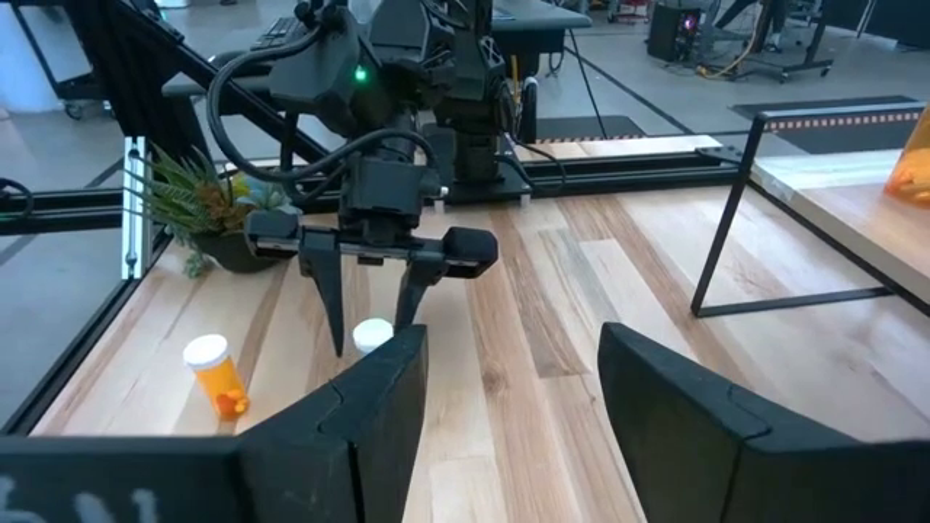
left or right of the gripper, the green potted plant?
=> left
Quick one: fingertip distance to the orange translucent bottle located at (908,182)? Report lengths in inches.
=> 12.2in
Robot, how far are your fingertips from the white cap located at (372,333)? Report lengths in inches.
=> 8.8in
